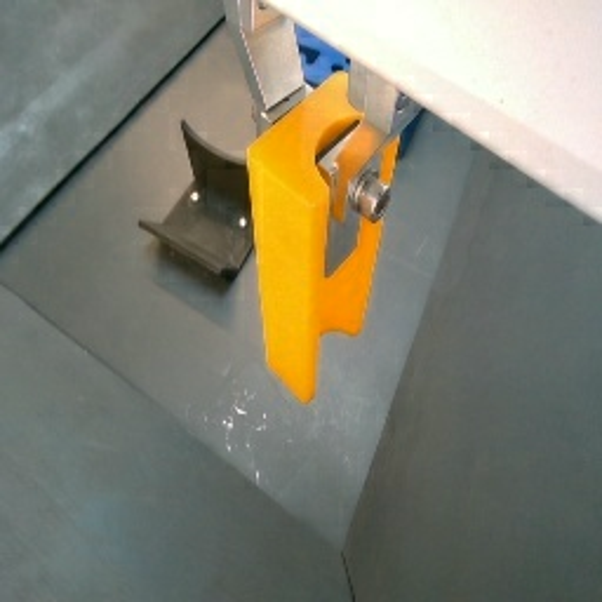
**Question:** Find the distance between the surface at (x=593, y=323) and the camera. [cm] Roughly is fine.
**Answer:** 25 cm

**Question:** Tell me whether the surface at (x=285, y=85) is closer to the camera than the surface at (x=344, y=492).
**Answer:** yes

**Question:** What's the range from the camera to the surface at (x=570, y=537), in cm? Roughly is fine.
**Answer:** 20 cm

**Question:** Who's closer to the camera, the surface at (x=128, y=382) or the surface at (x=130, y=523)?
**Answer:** the surface at (x=130, y=523)

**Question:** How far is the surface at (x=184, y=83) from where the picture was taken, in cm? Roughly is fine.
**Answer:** 61 cm

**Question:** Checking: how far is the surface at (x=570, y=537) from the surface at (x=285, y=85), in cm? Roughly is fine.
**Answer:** 23 cm

